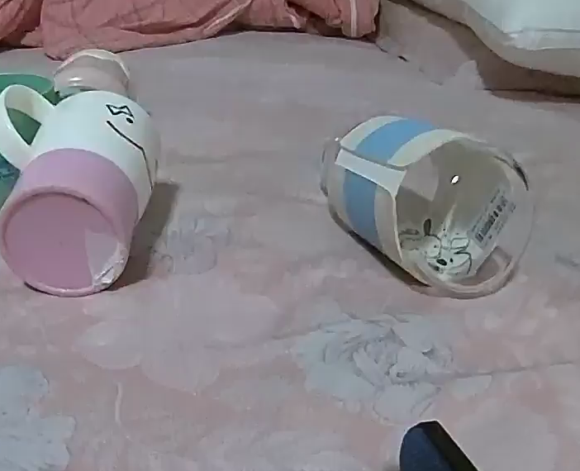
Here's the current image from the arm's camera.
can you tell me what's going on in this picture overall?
a white and pink mug and a clear glass with a cream and blue wrapping are lying on a pale pink floral sheet. something green and a small rounded item are partly hidden behind the mug on the left. there's rumpled pink fabric and something white and pillow-like at the back, and a dark tip pokes in at the bottom edge.
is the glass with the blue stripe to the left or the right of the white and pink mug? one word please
right
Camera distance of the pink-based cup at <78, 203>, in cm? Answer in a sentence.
From where the picture was taken, the pink-based cup at <78, 203> is about 20.4 cm away.
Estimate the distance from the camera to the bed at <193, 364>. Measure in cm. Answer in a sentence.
The distance between the lens and the bed at <193, 364> is 19.0 cm.
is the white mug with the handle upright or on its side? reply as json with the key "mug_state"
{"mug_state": "on its side"}
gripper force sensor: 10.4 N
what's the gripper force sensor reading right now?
the gripper force sensor reads 10.4 N.
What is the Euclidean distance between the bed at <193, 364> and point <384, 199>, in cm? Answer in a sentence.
The straight-line distance between the bed at <193, 364> and point <384, 199> is 12.1 cm.
